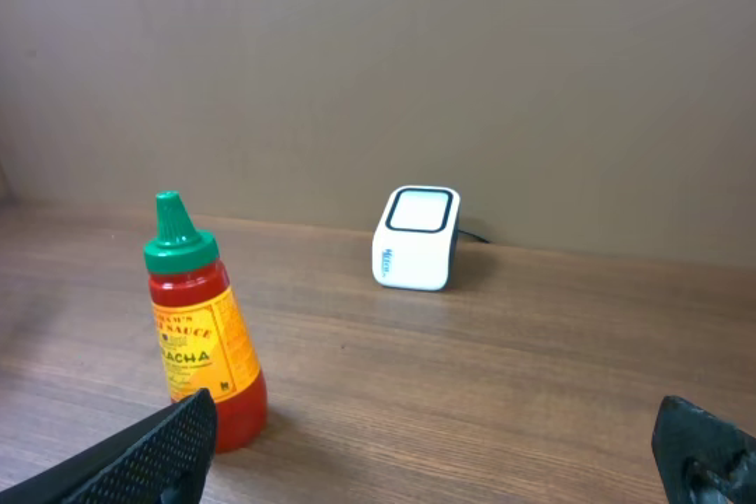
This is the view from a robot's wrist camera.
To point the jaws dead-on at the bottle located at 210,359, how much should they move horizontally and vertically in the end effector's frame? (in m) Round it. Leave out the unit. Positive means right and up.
(-0.14, -0.11)
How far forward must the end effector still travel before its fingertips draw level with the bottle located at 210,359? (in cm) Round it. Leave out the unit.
16
